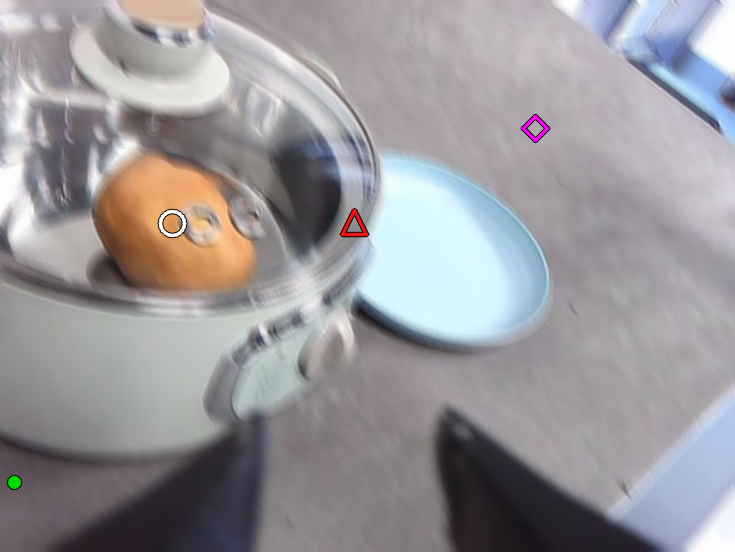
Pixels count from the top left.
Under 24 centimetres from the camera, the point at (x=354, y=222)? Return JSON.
{"estimate": false}
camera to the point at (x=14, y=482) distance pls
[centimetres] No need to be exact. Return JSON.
{"estimate_cm": 34}
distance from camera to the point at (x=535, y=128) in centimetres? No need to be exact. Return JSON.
{"estimate_cm": 77}
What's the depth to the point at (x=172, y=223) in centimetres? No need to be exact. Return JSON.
{"estimate_cm": 34}
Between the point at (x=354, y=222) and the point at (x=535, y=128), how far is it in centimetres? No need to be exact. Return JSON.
{"estimate_cm": 48}
